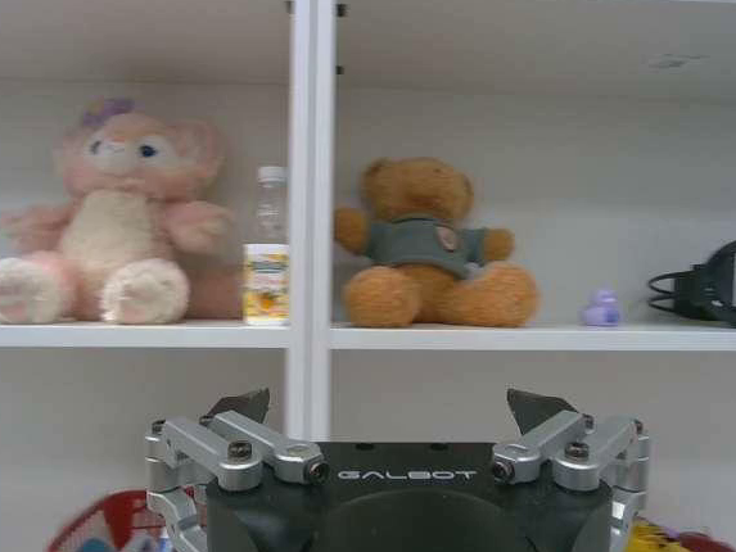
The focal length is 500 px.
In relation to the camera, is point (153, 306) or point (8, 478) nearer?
point (153, 306)

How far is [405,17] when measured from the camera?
1.749 ft

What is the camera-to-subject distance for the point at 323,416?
456 millimetres

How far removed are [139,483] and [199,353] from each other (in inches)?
7.61

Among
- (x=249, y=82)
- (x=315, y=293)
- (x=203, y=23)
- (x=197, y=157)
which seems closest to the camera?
(x=315, y=293)

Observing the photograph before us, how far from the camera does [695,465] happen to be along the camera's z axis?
721 millimetres

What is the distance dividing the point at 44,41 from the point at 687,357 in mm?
939

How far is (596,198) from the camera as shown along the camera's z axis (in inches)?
28.69

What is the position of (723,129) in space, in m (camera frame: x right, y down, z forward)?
(0.526, -0.218, 0.744)

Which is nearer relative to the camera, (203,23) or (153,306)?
(153,306)

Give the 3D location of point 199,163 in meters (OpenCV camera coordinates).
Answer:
(-0.206, -0.138, 0.617)

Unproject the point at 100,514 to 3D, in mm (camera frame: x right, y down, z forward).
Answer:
(-330, 295, 611)

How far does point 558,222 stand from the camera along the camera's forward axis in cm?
72.4

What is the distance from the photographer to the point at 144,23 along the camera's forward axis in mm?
549

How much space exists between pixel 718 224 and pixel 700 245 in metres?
0.043

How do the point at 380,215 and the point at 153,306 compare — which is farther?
the point at 380,215

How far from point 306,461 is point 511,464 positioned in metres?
0.052

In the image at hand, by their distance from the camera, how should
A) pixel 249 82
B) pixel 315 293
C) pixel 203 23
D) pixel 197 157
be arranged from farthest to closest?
pixel 249 82 → pixel 197 157 → pixel 203 23 → pixel 315 293

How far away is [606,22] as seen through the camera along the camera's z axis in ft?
1.761

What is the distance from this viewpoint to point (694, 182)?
0.739 m

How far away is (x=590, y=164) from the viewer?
28.71 inches

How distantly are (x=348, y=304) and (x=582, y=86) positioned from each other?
1.554 ft

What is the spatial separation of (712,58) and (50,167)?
86.2cm
